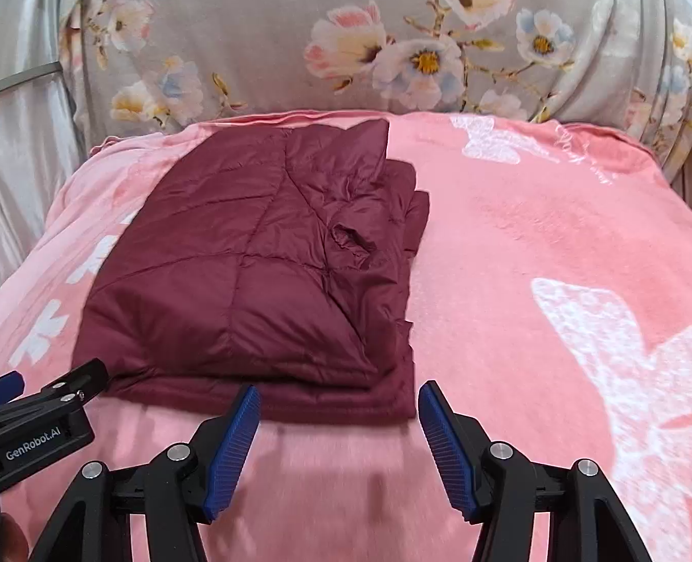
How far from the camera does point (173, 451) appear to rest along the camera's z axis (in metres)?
0.066

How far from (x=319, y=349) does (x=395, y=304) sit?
40 mm

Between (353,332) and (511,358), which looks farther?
(511,358)

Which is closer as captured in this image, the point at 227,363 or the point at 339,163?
the point at 227,363

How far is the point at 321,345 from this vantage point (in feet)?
0.454

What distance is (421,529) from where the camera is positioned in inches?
4.44

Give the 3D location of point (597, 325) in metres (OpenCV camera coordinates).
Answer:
(0.200, 0.030, 0.191)

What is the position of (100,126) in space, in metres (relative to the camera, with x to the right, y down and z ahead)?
(-0.679, -0.458, 0.613)

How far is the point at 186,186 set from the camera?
237mm

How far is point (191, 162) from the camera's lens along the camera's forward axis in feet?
0.881

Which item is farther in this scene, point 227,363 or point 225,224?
point 225,224

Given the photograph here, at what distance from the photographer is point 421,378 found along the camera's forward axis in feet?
0.591

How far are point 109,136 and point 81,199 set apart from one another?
0.290 metres

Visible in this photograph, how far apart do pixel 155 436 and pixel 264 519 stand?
93 mm

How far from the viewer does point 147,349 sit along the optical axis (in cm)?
15.7

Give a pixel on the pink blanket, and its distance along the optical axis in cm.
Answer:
(568, 254), 26.2 cm

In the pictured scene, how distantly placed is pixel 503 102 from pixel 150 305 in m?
0.806

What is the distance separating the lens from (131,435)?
15.8 cm
